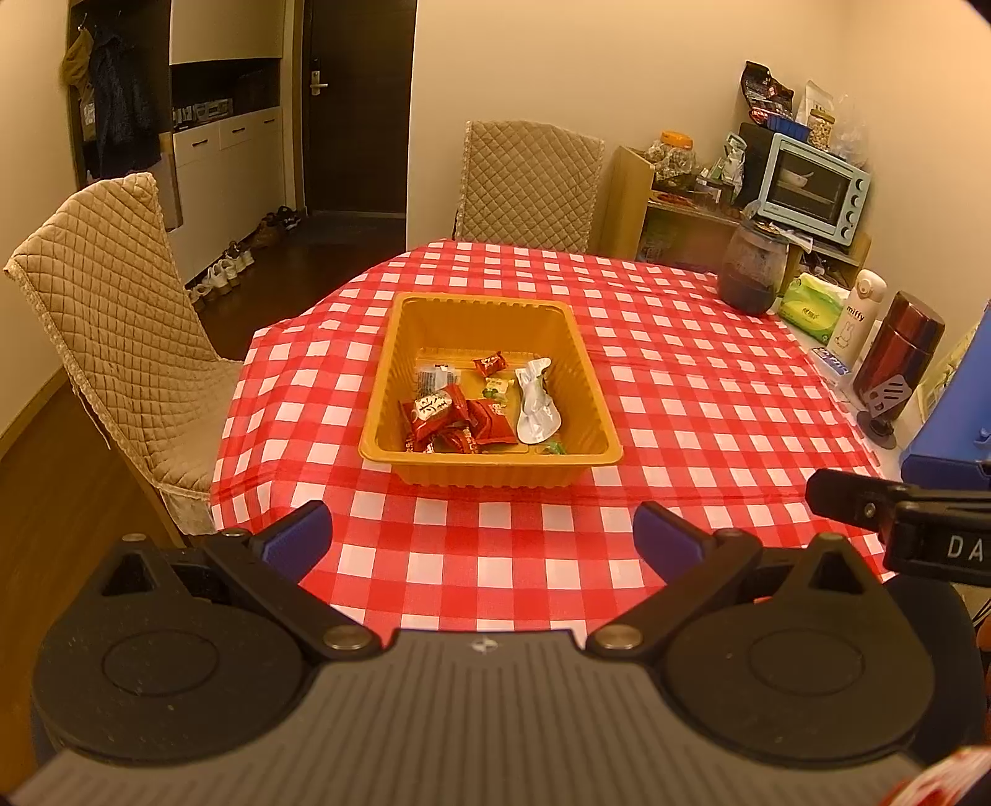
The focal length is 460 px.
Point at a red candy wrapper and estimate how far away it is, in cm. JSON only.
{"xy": [487, 418], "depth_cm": 45.7}
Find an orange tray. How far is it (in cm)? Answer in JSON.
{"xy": [432, 328], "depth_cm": 57.6}
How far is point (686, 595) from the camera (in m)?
0.069
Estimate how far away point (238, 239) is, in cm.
248.5
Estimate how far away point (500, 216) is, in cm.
140.4
